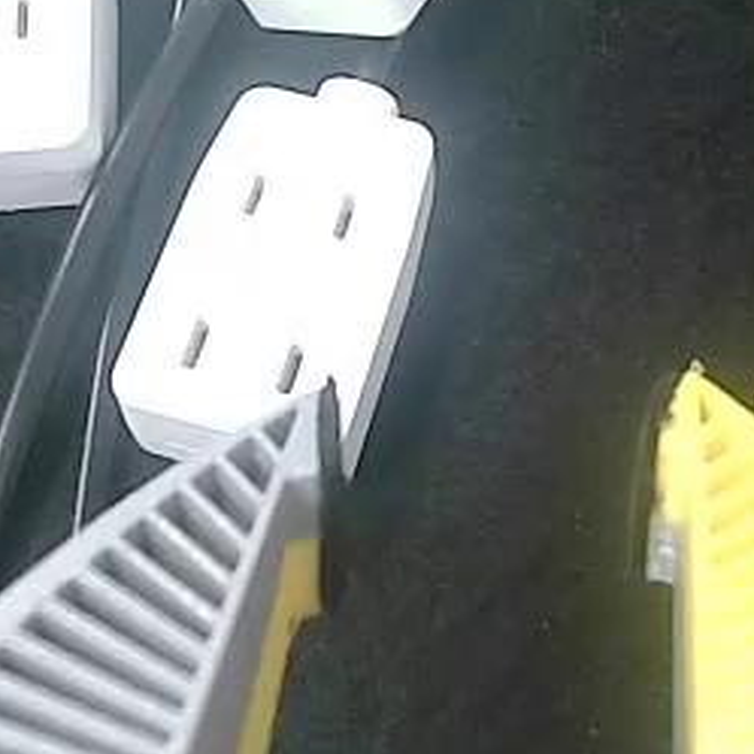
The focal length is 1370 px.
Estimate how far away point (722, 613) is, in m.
0.106
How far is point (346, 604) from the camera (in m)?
0.171
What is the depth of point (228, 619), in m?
0.101
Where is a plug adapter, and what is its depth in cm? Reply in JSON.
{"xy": [283, 277], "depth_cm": 16.6}
